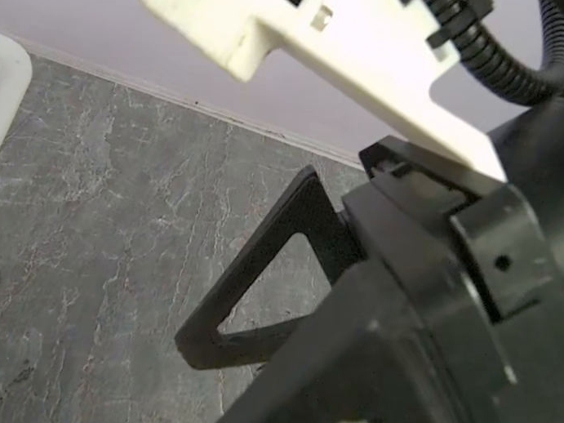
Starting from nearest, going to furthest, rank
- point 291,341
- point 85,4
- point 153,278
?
point 291,341, point 153,278, point 85,4

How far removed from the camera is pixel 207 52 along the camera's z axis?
11.9cm

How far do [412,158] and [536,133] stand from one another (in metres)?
0.030

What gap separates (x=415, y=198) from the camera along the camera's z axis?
0.119 meters

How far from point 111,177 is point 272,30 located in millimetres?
329

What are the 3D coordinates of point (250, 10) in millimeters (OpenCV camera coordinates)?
(-7, -41, 117)

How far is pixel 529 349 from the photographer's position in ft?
0.333

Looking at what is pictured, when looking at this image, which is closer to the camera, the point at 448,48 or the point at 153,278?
the point at 448,48

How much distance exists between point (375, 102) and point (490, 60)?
0.033m

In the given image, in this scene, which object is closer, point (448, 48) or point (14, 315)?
point (448, 48)

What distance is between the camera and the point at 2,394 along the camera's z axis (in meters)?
0.302

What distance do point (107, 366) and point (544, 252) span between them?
28.1 centimetres

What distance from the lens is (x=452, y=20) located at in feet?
0.425

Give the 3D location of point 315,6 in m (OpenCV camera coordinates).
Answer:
(0.007, -0.042, 0.118)

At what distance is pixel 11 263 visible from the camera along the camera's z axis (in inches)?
13.95

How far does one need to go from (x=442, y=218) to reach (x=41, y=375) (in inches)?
11.03

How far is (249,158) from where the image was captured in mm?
470

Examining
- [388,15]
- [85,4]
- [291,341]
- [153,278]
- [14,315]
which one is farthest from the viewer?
[85,4]

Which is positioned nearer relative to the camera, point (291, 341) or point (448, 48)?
point (291, 341)

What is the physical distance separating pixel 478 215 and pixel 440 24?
5.4 cm

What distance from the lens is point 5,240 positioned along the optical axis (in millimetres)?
364

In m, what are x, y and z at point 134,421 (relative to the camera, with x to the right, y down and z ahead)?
(-0.081, 0.107, 0.309)

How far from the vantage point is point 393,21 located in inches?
5.13
